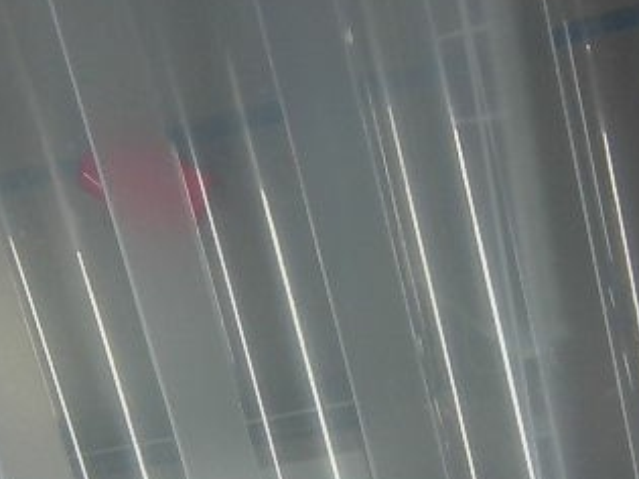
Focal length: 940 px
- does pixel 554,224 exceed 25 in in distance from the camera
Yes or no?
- No.
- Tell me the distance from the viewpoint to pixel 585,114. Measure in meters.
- Around 0.312 m.
